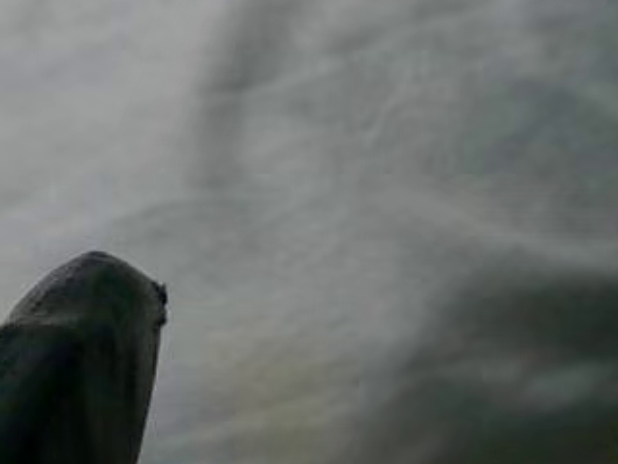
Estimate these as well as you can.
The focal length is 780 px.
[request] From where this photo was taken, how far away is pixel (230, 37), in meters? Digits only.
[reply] 0.214
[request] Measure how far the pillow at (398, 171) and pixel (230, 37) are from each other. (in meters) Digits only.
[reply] 0.060
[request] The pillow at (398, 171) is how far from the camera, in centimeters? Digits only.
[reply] 19.4
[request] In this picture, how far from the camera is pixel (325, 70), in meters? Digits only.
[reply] 0.213
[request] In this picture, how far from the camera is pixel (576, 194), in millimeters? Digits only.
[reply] 189
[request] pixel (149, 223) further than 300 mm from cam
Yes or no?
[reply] no
